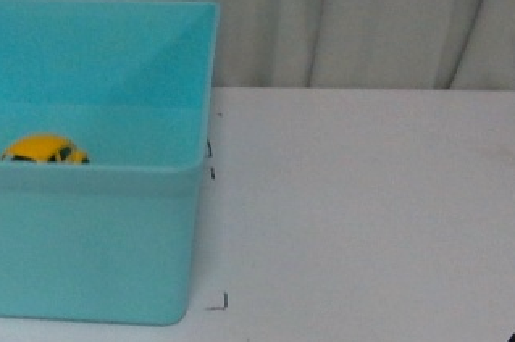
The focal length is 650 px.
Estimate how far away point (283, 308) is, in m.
0.382
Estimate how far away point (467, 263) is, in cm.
43.4
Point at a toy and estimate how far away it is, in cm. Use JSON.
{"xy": [42, 147], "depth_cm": 49.4}
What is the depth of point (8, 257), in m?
0.340
